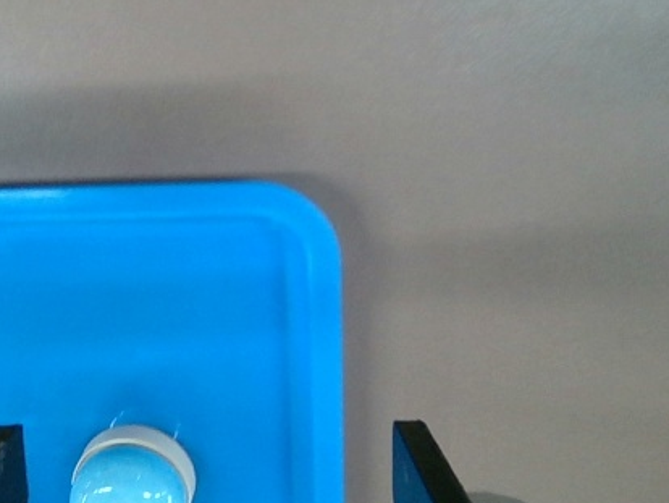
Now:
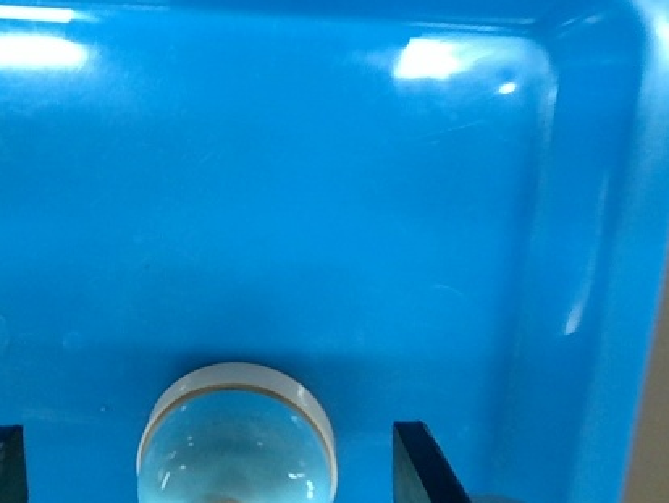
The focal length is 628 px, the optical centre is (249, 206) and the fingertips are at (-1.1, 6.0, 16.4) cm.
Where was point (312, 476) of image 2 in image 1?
[171, 492]
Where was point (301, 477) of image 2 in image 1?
[164, 495]
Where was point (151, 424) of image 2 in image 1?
[79, 464]
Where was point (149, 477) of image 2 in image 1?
[75, 497]
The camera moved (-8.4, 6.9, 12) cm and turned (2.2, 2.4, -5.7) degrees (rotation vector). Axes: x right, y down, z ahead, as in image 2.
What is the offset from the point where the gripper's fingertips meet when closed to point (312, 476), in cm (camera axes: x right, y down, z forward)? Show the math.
Same point in image 1: (171, 492)
Lens distortion: small
Corrected for the turn = (171, 492) rotated by (-2.2, -2.4, 5.7) degrees = (112, 513)
Parallax in x = 112 - 312 = -200 px
Pixels from centre = 112 - 249 = -137 px
Depth = (focal length * move right - pixels from centre * move ahead) / parallax = (628 * (-8.4) - (-137) * 12) / (-200) = (-5275.2 - (-1644)) / (-200) = -3631.2 / (-200) = 18.2 cm
Right of the camera = (x - centre x) * depth / focal length = (312 - 249) * 18.2 / 628 = 1.8 cm
Down from the camera = (y - centre y) * depth / focal length = (476 - 206) * 18.2 / 628 = 7.8 cm
From the fingertips = (right, down, depth) - fingertips = (1.8, 7.8, 18.2) - (-1.1, 6.0, 16.4) = (2.9, 1.8, 1.8) cm
Between the fingers? no
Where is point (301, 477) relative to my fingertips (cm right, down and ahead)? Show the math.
Same point in image 1: (164, 495)
Lens distortion: small
Corrected for the turn = (164, 495) rotated by (-2.2, -2.4, 5.7) degrees = (105, 516)
Parallax in x = 105 - 301 = -196 px
Pixels from centre = 105 - 249 = -144 px
Depth = (focal length * move right - pixels from centre * move ahead) / parallax = (628 * (-8.4) - (-144) * 12) / (-196) = (-5275.2 - (-1728)) / (-196) = -3547.2 / (-196) = 18.1 cm
Right of the camera = (x - centre x) * depth / focal length = (301 - 249) * 18.1 / 628 = 1.5 cm
Down from the camera = (y - centre y) * depth / focal length = (477 - 206) * 18.1 / 628 = 7.8 cm
From the fingertips = (right, down, depth) - fingertips = (1.5, 7.8, 18.1) - (-1.1, 6.0, 16.4) = (2.6, 1.8, 1.7) cm
Between the fingers? no
